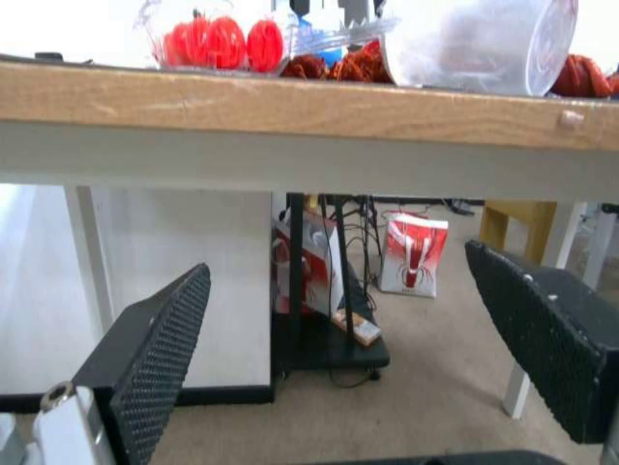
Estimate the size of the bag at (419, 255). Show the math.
Physical span: about 27.7 cm
Edge pixels: (384, 250), (440, 258)
Apparent span = sqrt((440 - 384)^2 + (258 - 250)^2) = 57 px
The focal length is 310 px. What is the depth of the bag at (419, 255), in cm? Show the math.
Distance = focal length * physical span / apparent span = 310 * 27.7 / 57 = 150.6 cm
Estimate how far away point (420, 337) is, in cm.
135.0
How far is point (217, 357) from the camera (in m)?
0.958
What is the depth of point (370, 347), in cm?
114.7
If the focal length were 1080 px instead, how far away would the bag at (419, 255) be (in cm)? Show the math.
Distance = focal length * physical span / apparent span = 1080 * 27.7 / 57 = 524.8 cm
